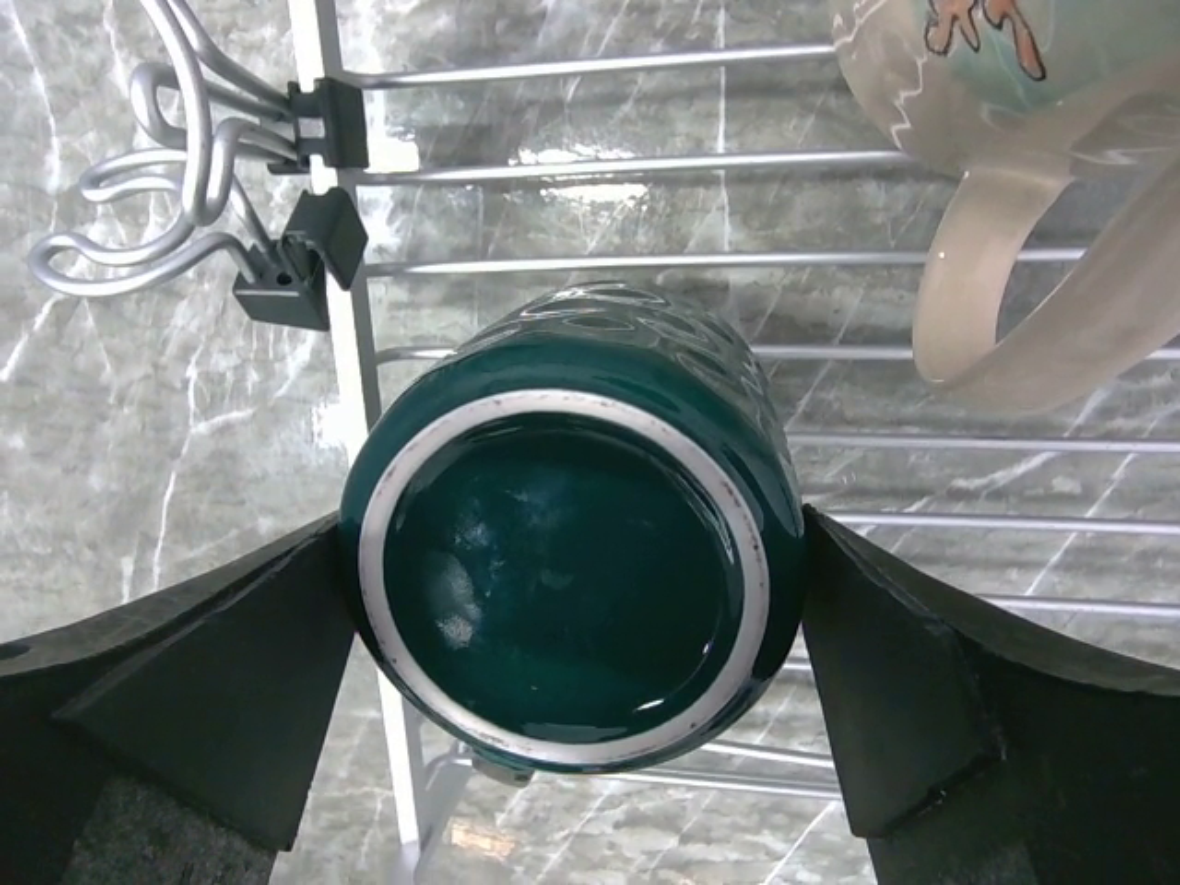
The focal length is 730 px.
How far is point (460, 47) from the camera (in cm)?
22.0
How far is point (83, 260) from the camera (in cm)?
26.3
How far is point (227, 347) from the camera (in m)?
0.264
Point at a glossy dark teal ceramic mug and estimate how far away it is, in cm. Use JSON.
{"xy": [572, 517], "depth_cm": 11.5}
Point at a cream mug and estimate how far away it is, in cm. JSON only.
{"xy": [1022, 96], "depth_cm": 10.4}
